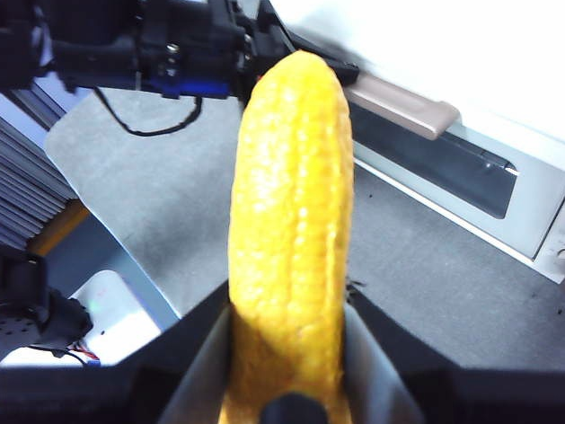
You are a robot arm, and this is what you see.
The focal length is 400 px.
the spot at x=140, y=306 depth estimate (centimetres) = 49.5
measured depth of the oven located at x=478, y=169 (centimetres) = 32.1
camera range to the table located at x=415, y=285 (centimetres) = 41.4
est. distance the oven located at x=478, y=169 to the corn located at x=291, y=241 (centimetres) = 27.2
dist the spot at x=100, y=357 to the table located at x=415, y=285 (centimetres) = 36.6
less depth (the spot at x=279, y=216 vs the spot at x=48, y=12) = spot at x=279, y=216
